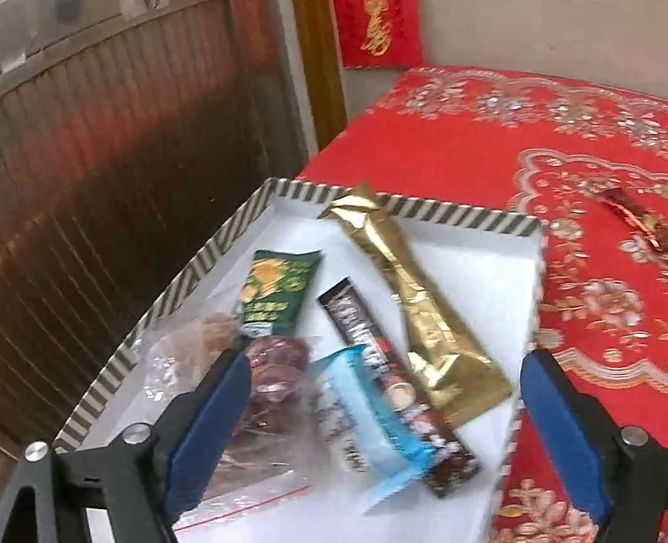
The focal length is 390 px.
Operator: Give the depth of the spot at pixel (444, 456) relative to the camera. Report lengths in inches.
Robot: 6.6 in
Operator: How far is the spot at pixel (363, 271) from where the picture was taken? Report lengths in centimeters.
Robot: 27.9 cm
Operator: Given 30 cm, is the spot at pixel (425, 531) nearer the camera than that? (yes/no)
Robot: Yes
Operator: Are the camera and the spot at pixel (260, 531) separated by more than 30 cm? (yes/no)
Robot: No
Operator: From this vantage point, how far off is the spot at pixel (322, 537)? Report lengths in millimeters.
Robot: 158 mm
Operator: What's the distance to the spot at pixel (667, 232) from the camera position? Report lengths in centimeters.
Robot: 24.0 cm
